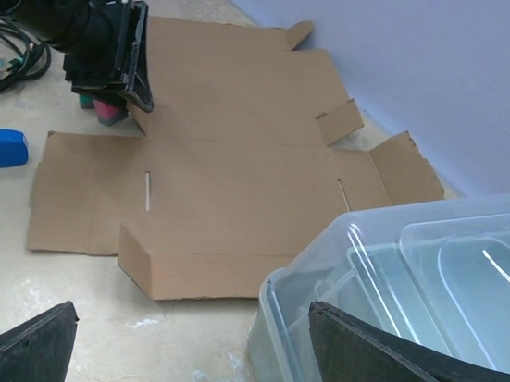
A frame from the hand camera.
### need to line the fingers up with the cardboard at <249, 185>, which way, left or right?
right

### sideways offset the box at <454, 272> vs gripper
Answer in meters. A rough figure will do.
0.14 meters to the right

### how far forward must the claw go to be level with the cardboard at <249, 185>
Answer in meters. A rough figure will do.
~0.31 meters

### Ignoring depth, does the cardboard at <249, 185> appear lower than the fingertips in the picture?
no

